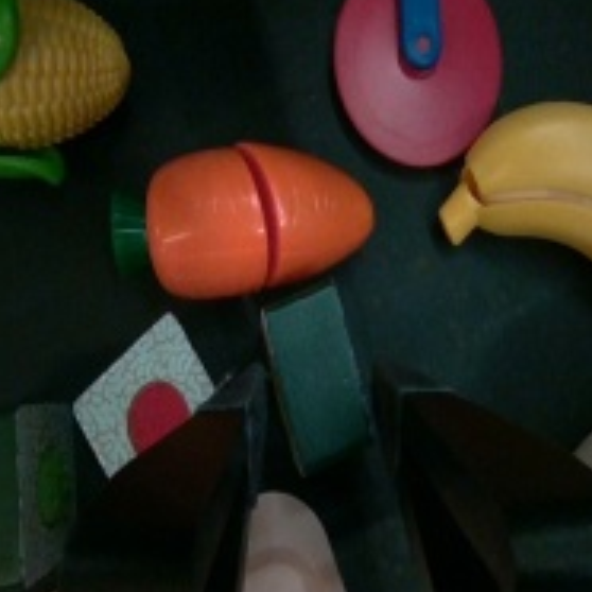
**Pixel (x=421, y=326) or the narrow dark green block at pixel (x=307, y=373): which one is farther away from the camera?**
pixel (x=421, y=326)

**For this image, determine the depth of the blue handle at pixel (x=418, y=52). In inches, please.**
6.2 inches

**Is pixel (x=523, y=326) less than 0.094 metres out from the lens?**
no

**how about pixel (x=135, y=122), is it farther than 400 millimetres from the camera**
no

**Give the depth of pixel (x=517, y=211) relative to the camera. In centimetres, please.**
14.8 centimetres

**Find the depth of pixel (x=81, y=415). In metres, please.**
0.138 metres

